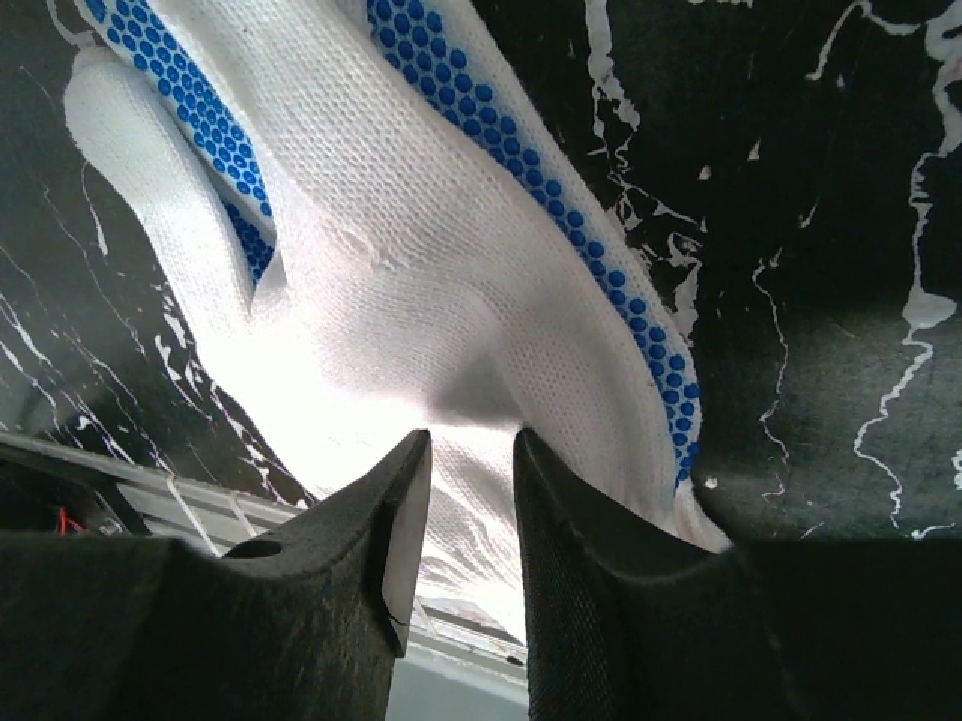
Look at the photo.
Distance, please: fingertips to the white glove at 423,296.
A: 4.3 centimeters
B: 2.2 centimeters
A

